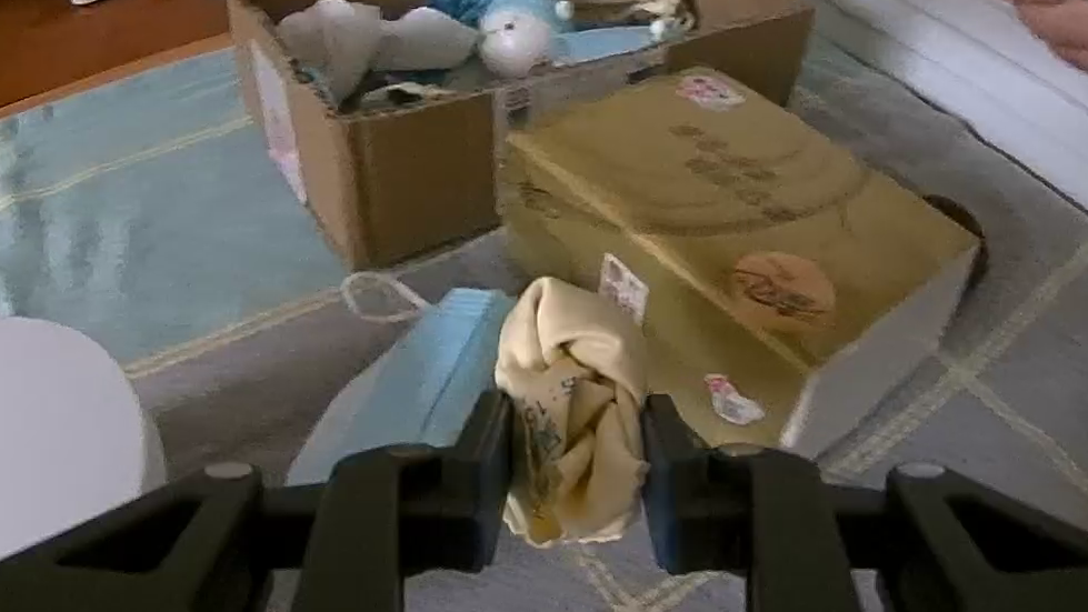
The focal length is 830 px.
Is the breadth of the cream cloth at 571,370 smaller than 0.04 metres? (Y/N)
Y
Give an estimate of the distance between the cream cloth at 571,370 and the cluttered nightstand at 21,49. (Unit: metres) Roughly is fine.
0.61 metres
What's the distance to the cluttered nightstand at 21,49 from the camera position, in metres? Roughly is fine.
0.54 metres
